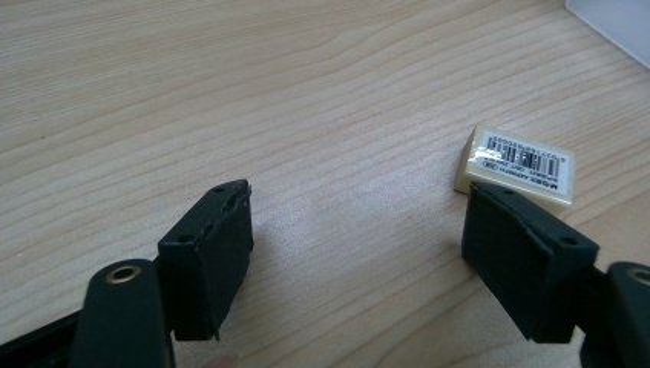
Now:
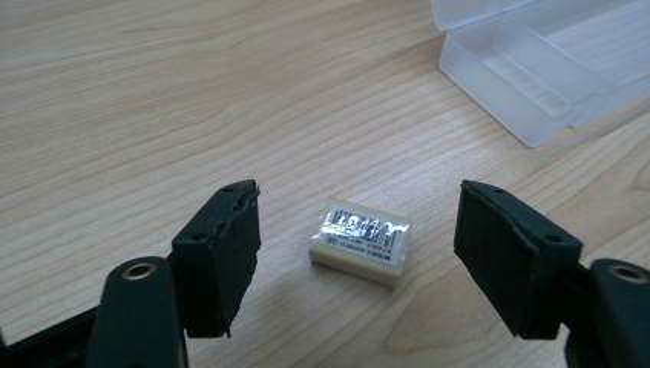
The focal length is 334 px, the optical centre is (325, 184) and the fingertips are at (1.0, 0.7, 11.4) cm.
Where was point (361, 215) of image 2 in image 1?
[517, 143]
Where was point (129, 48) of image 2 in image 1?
out of view
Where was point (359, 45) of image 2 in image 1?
out of view
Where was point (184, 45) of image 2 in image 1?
out of view
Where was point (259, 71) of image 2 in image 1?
[368, 1]
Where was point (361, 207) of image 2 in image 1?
[515, 135]
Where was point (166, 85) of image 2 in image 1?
[269, 9]
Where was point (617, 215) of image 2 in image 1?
out of view
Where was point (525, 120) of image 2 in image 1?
out of view
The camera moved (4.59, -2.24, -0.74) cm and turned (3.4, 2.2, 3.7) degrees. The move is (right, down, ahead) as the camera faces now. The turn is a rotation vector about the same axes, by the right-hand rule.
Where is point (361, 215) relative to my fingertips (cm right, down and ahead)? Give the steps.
Match in image 1: (517, 143)
Lens distortion: small
Corrected for the turn = (517, 143) rotated by (-3.4, -2.2, -3.7) degrees = (497, 152)
Disparity in x = 497 - 361 = 136 px
Pixels from centre = 497 - 325 = 172 px
Depth = (focal length * move right - pixels from centre * move ahead) / disparity = (334 * 4.59 - 172 * (-0.74)) / 136 = (1533.06 - (-127.28)) / 136 = 1660.34 / 136 = 12.2 cm
Right of the camera = (x - centre x) * depth / focal length = (361 - 325) * 12.2 / 334 = 1.3 cm
Down from the camera = (y - centre y) * depth / focal length = (215 - 184) * 12.2 / 334 = 1.1 cm
From the fingertips = (right, down, depth) - fingertips = (1.3, 1.1, 12.2) - (1.0, 0.7, 11.4) = (0.3, 0.4, 0.8) cm
Between the fingers? maybe
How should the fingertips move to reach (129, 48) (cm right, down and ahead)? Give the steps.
Match in image 1: out of view, so can't triangulate
Depth by eye: about 19.6 cm
Right of the camera: about -11.6 cm
Down from the camera: about -8.1 cm
From the fingertips = (right, down, depth) - fingertips = (-11.6, -8.1, 19.6) - (1.0, 0.7, 11.4) = (-12.6, -8.8, 8.2) cm
Between the fingers? no
